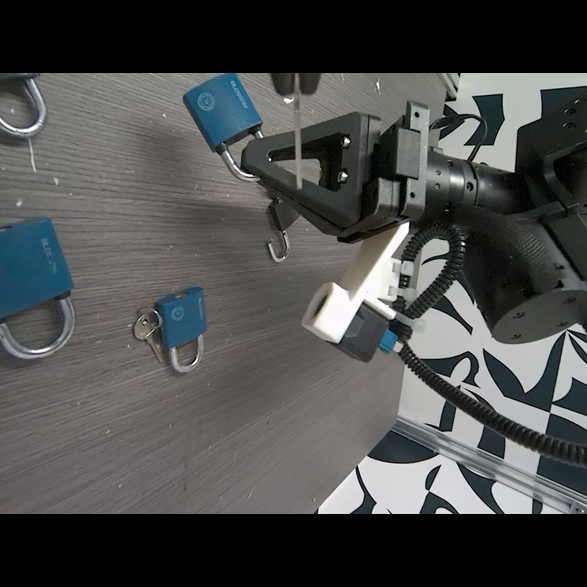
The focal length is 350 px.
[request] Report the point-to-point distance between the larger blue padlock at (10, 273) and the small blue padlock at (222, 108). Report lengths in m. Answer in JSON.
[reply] {"value_m": 0.141}
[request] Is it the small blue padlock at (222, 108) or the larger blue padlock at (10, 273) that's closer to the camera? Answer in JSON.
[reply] {"value": "larger blue padlock"}
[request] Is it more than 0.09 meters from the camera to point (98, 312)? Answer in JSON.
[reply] {"value": true}
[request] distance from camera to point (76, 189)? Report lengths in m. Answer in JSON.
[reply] {"value_m": 0.203}
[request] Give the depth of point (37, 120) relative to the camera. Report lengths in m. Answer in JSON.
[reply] {"value_m": 0.176}
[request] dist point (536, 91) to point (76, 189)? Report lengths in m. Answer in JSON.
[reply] {"value_m": 0.840}
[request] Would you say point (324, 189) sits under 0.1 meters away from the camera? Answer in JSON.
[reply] {"value": false}
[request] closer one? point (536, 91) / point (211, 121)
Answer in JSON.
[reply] {"value": "point (211, 121)"}
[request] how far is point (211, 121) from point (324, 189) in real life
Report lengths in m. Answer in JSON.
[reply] {"value_m": 0.079}
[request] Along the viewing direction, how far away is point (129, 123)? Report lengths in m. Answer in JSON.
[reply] {"value_m": 0.217}
